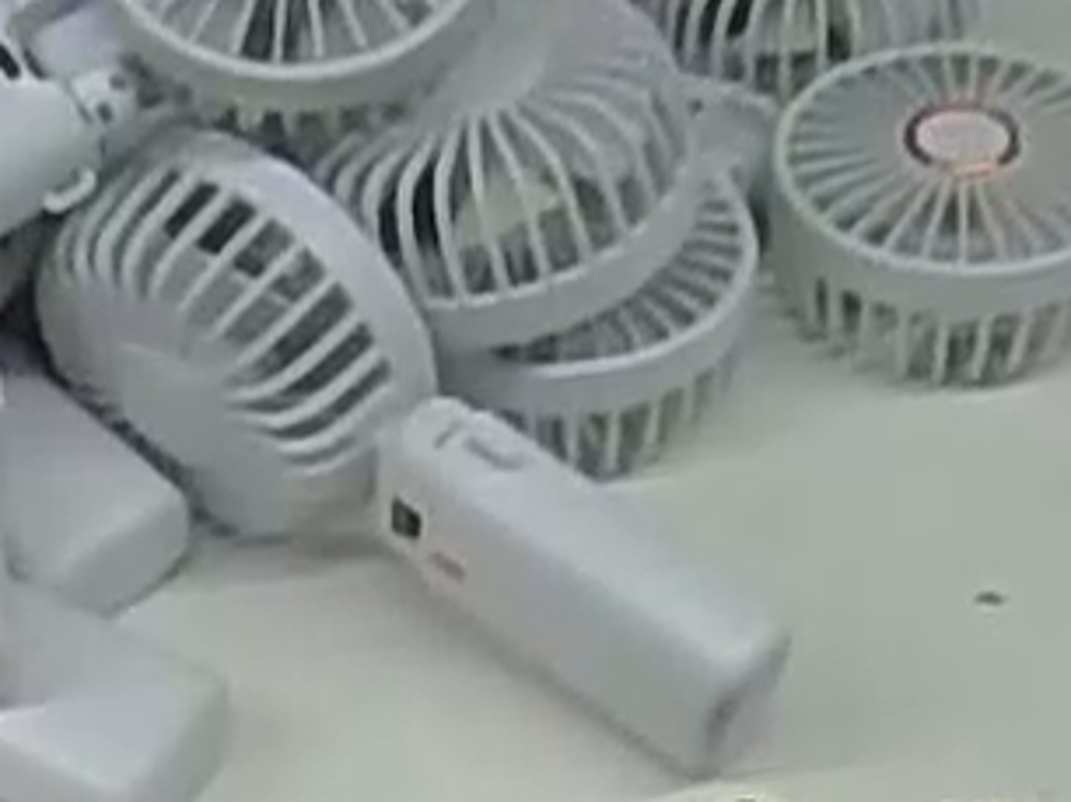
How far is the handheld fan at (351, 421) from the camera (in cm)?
53.2
